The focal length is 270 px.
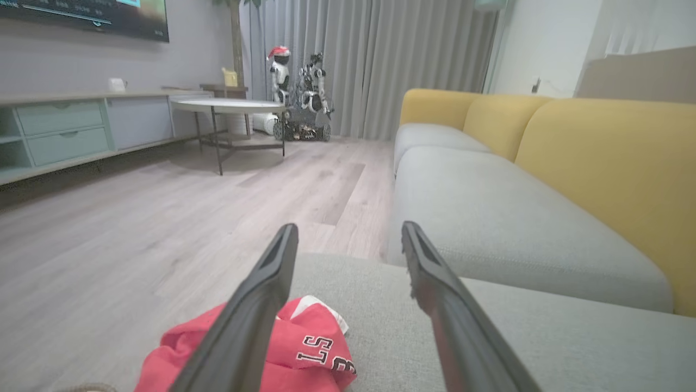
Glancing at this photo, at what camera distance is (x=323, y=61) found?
3.509 m

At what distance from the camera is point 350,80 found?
3538mm

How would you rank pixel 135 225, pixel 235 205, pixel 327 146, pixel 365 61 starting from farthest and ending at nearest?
pixel 365 61
pixel 327 146
pixel 235 205
pixel 135 225

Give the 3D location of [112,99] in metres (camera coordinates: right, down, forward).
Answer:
(-1.474, -0.672, 1.590)

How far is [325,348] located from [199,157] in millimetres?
2440

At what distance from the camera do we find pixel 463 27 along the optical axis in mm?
3090

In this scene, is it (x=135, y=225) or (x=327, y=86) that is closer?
(x=135, y=225)

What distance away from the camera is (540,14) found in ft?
6.610

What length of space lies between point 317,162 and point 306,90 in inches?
54.74

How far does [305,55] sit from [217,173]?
2464 millimetres

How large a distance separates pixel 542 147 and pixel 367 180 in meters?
1.104

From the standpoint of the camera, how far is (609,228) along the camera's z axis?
69.6 cm

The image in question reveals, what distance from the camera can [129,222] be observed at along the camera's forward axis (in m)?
1.191

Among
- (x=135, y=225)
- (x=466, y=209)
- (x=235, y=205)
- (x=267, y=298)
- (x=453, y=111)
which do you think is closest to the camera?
(x=267, y=298)

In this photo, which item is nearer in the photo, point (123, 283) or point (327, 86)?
point (123, 283)

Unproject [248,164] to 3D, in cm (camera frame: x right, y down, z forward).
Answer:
(-81.7, -35.0, 216.0)

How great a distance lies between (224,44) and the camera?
9.806 ft

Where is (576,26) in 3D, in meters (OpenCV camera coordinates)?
(1.383, -1.097, 1.525)

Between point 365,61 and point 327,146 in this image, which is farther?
point 365,61

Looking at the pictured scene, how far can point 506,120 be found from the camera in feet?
5.267

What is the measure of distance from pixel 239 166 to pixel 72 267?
1313mm

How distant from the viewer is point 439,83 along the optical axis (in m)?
3.366

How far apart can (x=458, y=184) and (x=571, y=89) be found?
1.328 meters
